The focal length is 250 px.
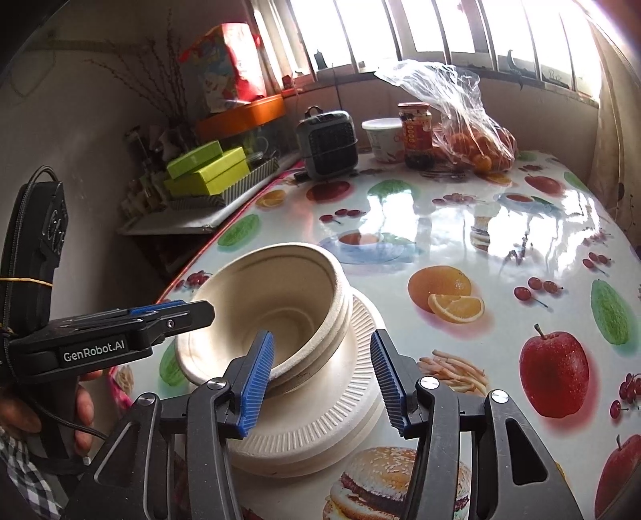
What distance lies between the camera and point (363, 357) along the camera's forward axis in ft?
0.515

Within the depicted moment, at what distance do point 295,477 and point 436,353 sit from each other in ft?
0.471

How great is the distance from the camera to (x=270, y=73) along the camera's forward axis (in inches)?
24.71

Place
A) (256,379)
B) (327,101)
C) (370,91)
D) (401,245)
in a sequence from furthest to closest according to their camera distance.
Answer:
1. (327,101)
2. (370,91)
3. (401,245)
4. (256,379)

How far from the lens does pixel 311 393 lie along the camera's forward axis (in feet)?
0.509

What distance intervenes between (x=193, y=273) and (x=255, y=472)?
310 millimetres

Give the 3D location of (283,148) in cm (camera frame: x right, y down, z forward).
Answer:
(-12.3, -42.0, 75.7)

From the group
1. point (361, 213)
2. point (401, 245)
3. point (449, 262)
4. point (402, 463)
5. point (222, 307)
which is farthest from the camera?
point (361, 213)

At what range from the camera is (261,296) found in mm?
209

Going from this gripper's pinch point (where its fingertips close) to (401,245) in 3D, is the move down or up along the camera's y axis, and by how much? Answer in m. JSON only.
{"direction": "up", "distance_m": 0.068}

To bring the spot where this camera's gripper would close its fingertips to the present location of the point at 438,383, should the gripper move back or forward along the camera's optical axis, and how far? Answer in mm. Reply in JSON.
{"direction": "back", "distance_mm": 56}

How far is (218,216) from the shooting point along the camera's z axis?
0.517 m

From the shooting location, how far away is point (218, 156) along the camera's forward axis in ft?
1.793

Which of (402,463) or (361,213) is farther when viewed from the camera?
(361,213)

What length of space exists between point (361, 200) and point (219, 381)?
359 mm

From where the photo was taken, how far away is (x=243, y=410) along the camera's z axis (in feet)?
0.227

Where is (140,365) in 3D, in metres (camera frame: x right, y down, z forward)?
(-0.232, 0.121, 0.239)

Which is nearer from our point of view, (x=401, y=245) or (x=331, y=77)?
(x=401, y=245)

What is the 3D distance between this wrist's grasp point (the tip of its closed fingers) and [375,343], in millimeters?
31

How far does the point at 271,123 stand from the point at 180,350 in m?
0.739

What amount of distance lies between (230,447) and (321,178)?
47.2cm

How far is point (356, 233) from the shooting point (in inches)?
12.58

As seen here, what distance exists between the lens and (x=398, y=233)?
0.979 feet

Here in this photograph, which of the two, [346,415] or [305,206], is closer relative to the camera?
[346,415]

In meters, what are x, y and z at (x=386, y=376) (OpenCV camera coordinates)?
(0.026, 0.042, 0.090)

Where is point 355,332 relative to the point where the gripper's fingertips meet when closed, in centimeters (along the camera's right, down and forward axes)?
(2.5, 0.9, 5.1)

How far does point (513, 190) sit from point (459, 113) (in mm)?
197
